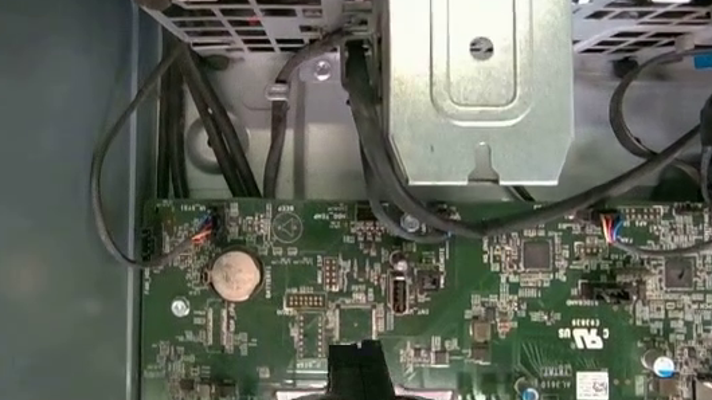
If the true camera distance of the coin battery at [237, 274] were mistakenly recorded as the distance of the metal drive cage, would the recorded value for the metal drive cage be too high or too low? too high
If you packed items into a bag while scanning the picture left to right, would the coin battery at [237, 274] go in after the metal drive cage? no
If a flash went off at the camera, which object would its light reach last, the metal drive cage or the coin battery at [237, 274]? the coin battery
Were the photo reflected across its horizontal midline, where would the metal drive cage end up, left or right? right
In image coordinates where y increases downward, which object has the bigger y value: the coin battery at [237, 274] or the metal drive cage? the coin battery
Suppose the planner mirrors the frame horizontally. Which side, right or left, holds the coin battery at [237, 274]? right
